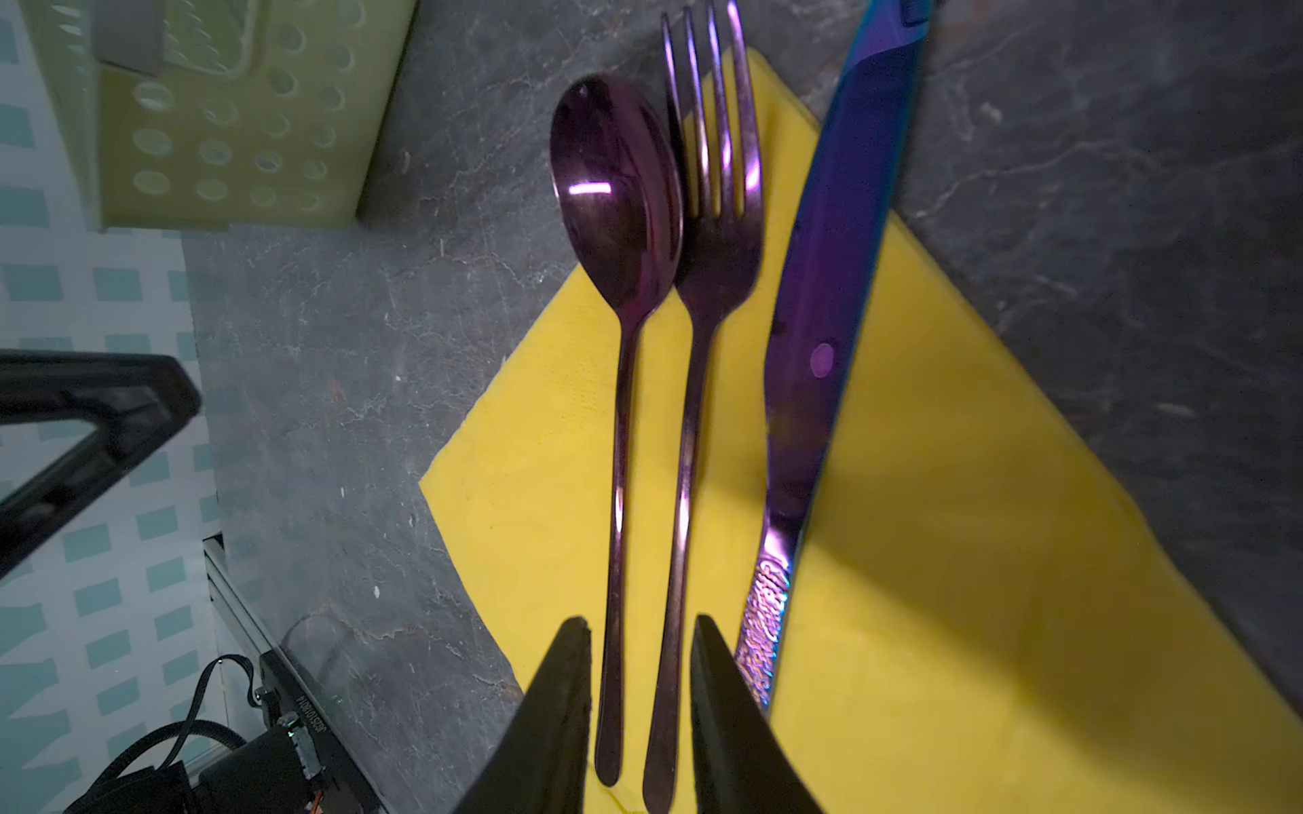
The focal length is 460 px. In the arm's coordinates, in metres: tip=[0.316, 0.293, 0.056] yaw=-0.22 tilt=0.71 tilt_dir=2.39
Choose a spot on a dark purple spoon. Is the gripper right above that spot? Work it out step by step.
Dark purple spoon: at (613, 159)
Going straight down, the gripper lands at: (720, 567)
Gap right in the image ≈ -0.018 m
Gap up in the image ≈ 0.097 m
Image right, in the arm's axes = (cos(yaw), sin(yaw)) = (cos(-0.22), sin(-0.22)) = (0.976, -0.218)
Image up, in the arm's axes = (-sin(yaw), cos(yaw)) = (0.218, 0.976)
Move = gap right * image right + gap up * image up = -0.018 * (0.976, -0.218) + 0.097 * (0.218, 0.976) = (0.004, 0.099) m
Goal = tip + move = (0.316, 0.293) + (0.004, 0.099) = (0.320, 0.392) m
Length of the move = sqrt(0.004^2 + 0.099^2) = 0.099 m
Lined up (within 0.02 m)? 0.099 >= 0.02, so no
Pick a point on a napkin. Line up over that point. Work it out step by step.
Napkin: at (1011, 665)
Going straight down, the gripper lands at: (720, 567)
Gap right in the image ≈ 0.064 m
Gap up in the image ≈ -0.001 m
Image right, in the arm's axes = (cos(yaw), sin(yaw)) = (cos(-0.22), sin(-0.22)) = (0.976, -0.218)
Image up, in the arm's axes = (-sin(yaw), cos(yaw)) = (0.218, 0.976)
Move = gap right * image right + gap up * image up = 0.064 * (0.976, -0.218) + (-0.001) * (0.218, 0.976) = (0.062, -0.015) m
Goal = tip + move = (0.316, 0.293) + (0.062, -0.015) = (0.378, 0.278) m
Length of the move = sqrt(0.062^2 + (-0.015)^2) = 0.064 m
Lined up to begin with (within 0.02 m)? 0.064 >= 0.02, so no
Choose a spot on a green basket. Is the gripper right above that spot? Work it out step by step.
Green basket: at (241, 137)
Going straight down, the gripper lands at: (720, 567)
Gap right in the image ≈ -0.164 m
Gap up in the image ≈ 0.124 m
Image right, in the arm's axes = (cos(yaw), sin(yaw)) = (cos(-0.22), sin(-0.22)) = (0.976, -0.218)
Image up, in the arm's axes = (-sin(yaw), cos(yaw)) = (0.218, 0.976)
Move = gap right * image right + gap up * image up = -0.164 * (0.976, -0.218) + 0.124 * (0.218, 0.976) = (-0.133, 0.157) m
Goal = tip + move = (0.316, 0.293) + (-0.133, 0.157) = (0.183, 0.450) m
Length of the move = sqrt((-0.133)^2 + 0.157^2) = 0.206 m
Lined up (within 0.02 m)? 0.206 >= 0.02, so no
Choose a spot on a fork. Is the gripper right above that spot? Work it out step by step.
Fork: at (721, 235)
Going straight down, the gripper lands at: (720, 567)
Gap right in the image ≈ 0.001 m
Gap up in the image ≈ 0.082 m
Image right, in the arm's axes = (cos(yaw), sin(yaw)) = (cos(-0.22), sin(-0.22)) = (0.976, -0.218)
Image up, in the arm's axes = (-sin(yaw), cos(yaw)) = (0.218, 0.976)
Move = gap right * image right + gap up * image up = 0.001 * (0.976, -0.218) + 0.082 * (0.218, 0.976) = (0.019, 0.080) m
Goal = tip + move = (0.316, 0.293) + (0.019, 0.080) = (0.335, 0.373) m
Length of the move = sqrt(0.019^2 + 0.080^2) = 0.082 m
Lined up (within 0.02 m)? 0.082 >= 0.02, so no
